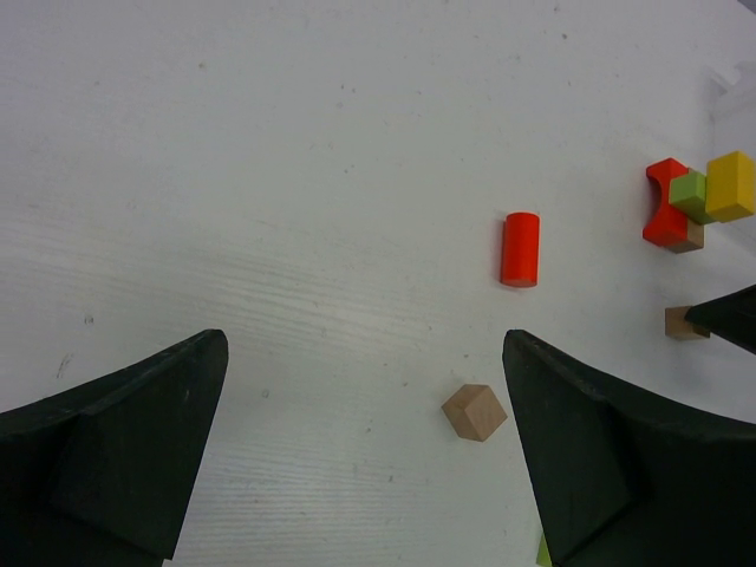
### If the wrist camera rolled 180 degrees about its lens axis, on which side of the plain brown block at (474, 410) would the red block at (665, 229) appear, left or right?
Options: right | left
left

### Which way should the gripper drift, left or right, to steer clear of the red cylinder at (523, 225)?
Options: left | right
left

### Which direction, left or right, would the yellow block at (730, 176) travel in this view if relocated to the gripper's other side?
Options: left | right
left

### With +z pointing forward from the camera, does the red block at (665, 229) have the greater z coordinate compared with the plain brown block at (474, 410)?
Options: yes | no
yes

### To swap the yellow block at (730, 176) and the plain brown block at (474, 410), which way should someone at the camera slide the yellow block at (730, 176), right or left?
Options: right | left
left

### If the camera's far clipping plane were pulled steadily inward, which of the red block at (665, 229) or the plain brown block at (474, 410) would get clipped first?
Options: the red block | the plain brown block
the red block

